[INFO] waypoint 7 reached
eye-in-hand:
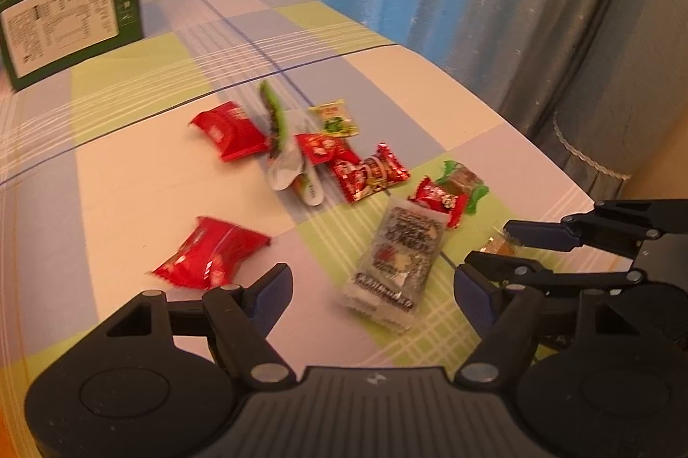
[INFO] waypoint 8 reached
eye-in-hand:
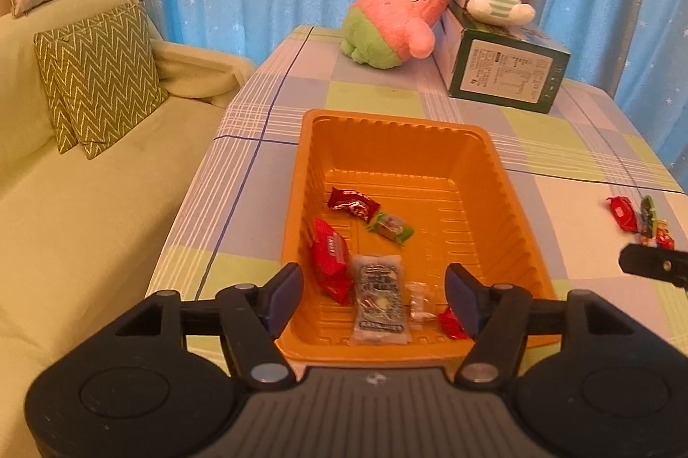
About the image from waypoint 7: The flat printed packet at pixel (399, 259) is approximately 1.5 inches in width.
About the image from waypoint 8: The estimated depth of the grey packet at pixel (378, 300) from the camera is 11.1 inches.
